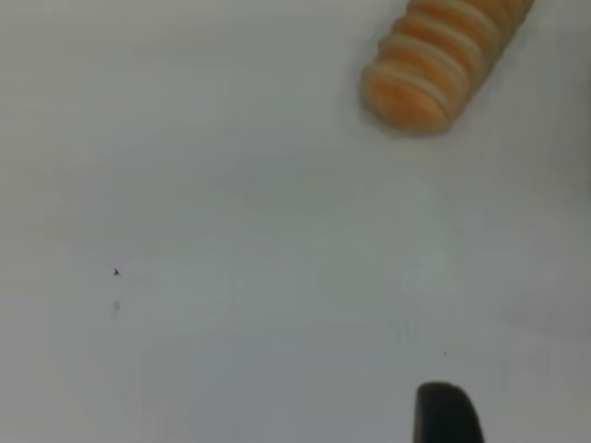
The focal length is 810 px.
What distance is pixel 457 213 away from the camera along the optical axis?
482mm

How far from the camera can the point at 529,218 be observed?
1.577 feet

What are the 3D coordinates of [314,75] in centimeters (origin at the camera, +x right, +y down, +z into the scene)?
(1.2, -9.2, 51.9)

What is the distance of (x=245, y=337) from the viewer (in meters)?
0.46

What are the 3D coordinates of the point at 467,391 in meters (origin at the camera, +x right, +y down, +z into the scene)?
(0.094, 0.094, 0.442)

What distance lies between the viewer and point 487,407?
439mm

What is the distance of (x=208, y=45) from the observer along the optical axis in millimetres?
527

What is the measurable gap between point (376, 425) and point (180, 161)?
195 millimetres

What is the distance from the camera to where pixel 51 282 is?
1.537ft

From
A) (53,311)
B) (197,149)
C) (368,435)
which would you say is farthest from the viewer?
(197,149)

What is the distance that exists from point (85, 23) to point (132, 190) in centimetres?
12.3

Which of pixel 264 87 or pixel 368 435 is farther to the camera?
pixel 264 87

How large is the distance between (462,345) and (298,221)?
0.12m

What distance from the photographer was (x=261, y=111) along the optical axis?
50.9cm

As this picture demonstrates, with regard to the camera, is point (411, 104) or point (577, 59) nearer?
point (411, 104)

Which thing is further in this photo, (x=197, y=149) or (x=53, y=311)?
(x=197, y=149)

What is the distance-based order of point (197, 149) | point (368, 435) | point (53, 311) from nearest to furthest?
point (368, 435) < point (53, 311) < point (197, 149)

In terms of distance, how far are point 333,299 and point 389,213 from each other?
63 millimetres

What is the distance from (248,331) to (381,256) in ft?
0.29

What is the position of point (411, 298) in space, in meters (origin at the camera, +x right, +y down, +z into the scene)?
(0.067, 0.044, 0.463)

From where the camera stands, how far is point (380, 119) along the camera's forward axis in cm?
50.7

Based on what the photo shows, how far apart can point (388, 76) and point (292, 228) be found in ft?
0.34

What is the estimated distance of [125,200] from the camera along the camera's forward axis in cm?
48.7
